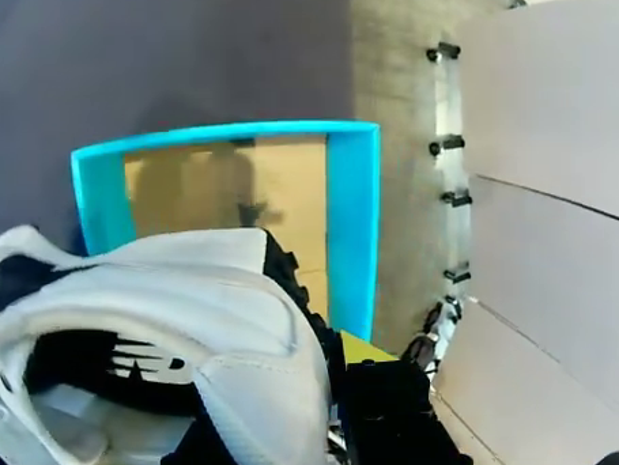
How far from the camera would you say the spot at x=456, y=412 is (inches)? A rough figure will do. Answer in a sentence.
Along the camera's viewing axis, the spot at x=456, y=412 is 62 inches out.

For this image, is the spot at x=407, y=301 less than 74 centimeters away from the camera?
No

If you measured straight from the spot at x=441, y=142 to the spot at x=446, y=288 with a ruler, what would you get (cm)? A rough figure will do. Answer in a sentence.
As the crow flies, the spot at x=441, y=142 to the spot at x=446, y=288 is 96 centimeters.

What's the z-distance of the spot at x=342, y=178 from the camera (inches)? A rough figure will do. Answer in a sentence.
The distance between the lens and the spot at x=342, y=178 is 14 inches.

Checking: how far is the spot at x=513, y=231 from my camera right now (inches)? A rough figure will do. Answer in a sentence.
Relative to the camera, the spot at x=513, y=231 sits at a depth of 45 inches.

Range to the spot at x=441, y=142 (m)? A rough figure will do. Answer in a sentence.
The range from the camera to the spot at x=441, y=142 is 1.35 meters.

